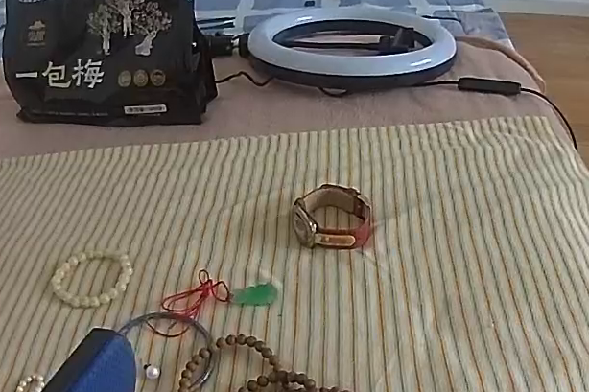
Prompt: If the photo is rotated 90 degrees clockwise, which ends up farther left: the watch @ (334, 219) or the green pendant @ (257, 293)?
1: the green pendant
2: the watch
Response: 1

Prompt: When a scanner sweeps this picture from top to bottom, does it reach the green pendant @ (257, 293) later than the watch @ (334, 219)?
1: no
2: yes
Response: 2

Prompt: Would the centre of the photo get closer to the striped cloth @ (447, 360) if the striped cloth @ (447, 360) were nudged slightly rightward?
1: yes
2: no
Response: 2

